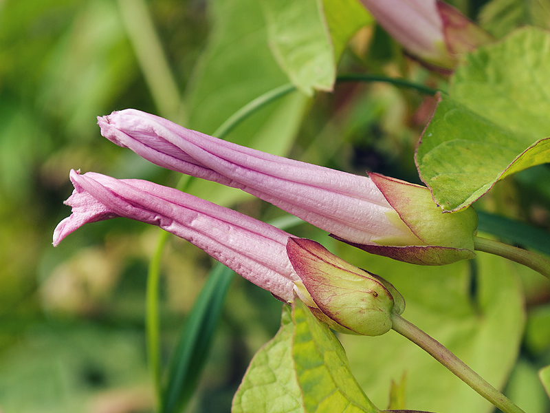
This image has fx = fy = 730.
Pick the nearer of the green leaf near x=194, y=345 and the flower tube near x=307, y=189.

The flower tube is closest.

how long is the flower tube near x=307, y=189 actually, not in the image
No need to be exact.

About 5 cm, I think.

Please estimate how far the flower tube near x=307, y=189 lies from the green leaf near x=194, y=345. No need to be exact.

Around 6 cm, point to point.

